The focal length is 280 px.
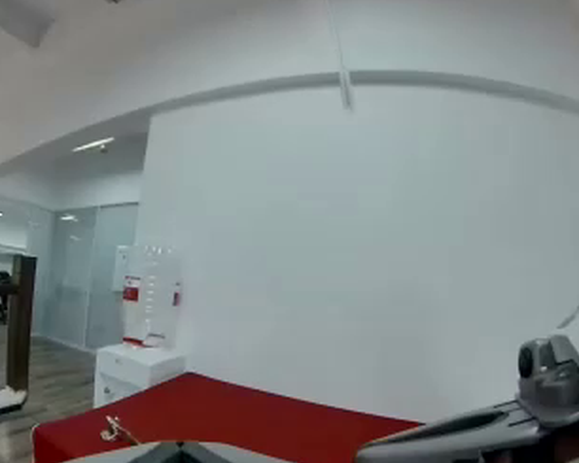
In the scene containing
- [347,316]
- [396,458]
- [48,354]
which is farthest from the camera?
[48,354]

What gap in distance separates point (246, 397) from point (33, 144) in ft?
8.107

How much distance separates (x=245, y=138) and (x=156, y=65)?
855 millimetres

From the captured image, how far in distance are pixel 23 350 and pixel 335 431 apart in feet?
7.733

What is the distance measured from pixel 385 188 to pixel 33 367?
378.4 centimetres

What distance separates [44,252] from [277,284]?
15.998ft

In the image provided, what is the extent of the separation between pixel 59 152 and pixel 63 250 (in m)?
2.954

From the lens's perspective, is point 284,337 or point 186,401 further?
point 284,337

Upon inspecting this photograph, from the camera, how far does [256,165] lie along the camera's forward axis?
1343 mm

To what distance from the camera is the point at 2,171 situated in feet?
6.393

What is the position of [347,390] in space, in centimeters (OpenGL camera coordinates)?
(25.8, -59.3, -104.4)

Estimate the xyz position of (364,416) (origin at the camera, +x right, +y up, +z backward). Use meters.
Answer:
(0.328, -0.665, -0.978)

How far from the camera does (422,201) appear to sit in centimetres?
119.9

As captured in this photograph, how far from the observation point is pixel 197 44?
5.153ft

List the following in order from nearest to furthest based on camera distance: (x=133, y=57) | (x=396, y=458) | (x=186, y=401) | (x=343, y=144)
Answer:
(x=396, y=458)
(x=186, y=401)
(x=343, y=144)
(x=133, y=57)

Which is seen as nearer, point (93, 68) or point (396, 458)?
point (396, 458)

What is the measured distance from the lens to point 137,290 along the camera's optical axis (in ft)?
3.313

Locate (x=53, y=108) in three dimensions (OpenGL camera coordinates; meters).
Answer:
(-1.733, 1.125, -1.760)

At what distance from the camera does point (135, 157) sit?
12.640ft

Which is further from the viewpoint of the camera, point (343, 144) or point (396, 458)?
point (343, 144)

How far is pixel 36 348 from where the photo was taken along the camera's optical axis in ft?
9.120

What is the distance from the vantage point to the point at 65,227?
3944 mm

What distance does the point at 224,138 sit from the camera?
1412 mm
